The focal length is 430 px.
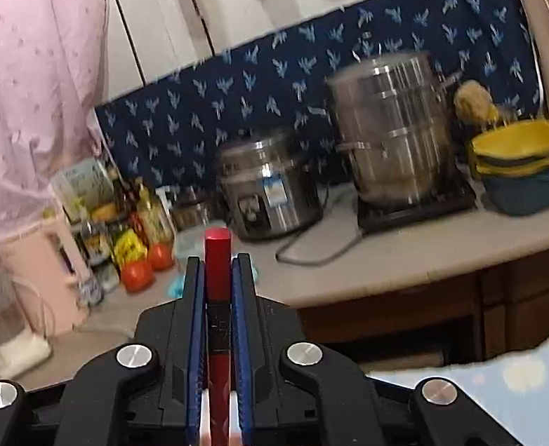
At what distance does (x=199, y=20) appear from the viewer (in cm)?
134.8

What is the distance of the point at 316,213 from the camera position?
46.65 inches

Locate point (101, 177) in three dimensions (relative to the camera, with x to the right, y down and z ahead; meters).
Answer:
(-0.607, -0.154, 1.442)

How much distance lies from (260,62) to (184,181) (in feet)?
1.639

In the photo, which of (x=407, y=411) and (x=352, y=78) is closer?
(x=407, y=411)

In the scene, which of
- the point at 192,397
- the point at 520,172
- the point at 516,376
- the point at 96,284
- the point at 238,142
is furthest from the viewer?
the point at 238,142

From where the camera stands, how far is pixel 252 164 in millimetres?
1102

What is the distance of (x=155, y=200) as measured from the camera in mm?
1331

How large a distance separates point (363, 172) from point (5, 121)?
0.993 meters

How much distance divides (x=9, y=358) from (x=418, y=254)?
83.9 cm

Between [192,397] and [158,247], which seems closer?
[192,397]

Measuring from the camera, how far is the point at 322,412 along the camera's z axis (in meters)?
0.067

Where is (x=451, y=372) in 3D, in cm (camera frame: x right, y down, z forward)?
(24.9, 21.2, 55.0)

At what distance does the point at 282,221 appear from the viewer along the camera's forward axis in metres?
1.125

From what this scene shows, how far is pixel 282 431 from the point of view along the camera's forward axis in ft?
0.228

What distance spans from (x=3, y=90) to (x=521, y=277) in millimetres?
1451

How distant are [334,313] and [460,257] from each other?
0.984 ft

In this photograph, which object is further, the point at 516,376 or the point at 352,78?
the point at 352,78

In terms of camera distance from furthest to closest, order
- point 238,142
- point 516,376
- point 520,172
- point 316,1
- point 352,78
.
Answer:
1. point 316,1
2. point 238,142
3. point 352,78
4. point 520,172
5. point 516,376

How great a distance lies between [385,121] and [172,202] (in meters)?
0.794

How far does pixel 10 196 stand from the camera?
102.1 cm

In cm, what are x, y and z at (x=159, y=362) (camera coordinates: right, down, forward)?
(-2.1, 2.7, 7.9)

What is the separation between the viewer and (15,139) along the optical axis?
1.092m
